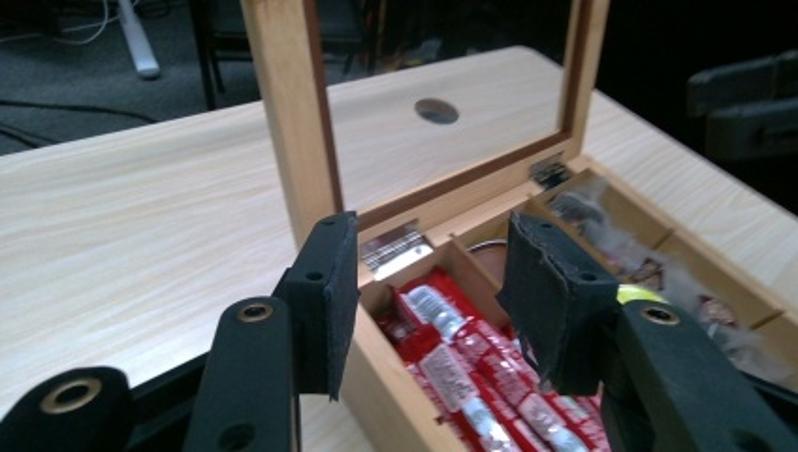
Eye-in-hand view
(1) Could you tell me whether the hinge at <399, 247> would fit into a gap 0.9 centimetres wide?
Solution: no
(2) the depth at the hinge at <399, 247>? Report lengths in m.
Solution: 0.216 metres
